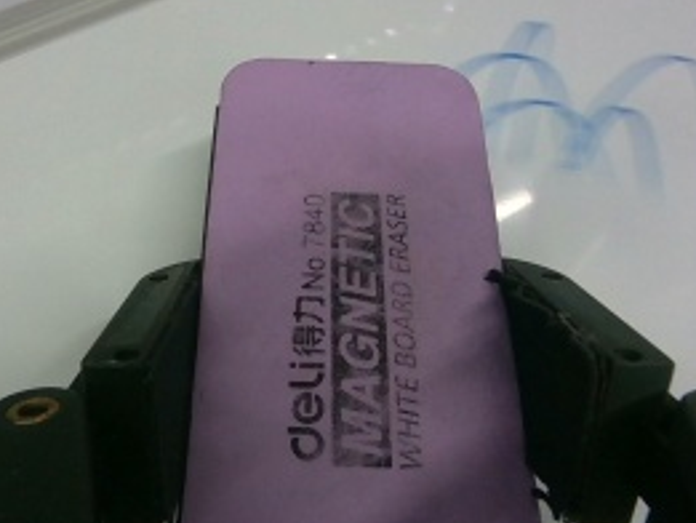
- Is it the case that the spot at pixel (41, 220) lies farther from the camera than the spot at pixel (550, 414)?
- yes
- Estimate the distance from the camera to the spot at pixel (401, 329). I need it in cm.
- 8cm
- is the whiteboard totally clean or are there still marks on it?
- still has some blue marks
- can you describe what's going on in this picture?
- a black gripper is holding a purple deli magnetic whiteboard eraser between its two fingers. behind it is a shiny white board with some faded blue marker scribbles at the upper right.
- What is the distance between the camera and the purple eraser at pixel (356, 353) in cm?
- 8cm
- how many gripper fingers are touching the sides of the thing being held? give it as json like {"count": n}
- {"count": 2}
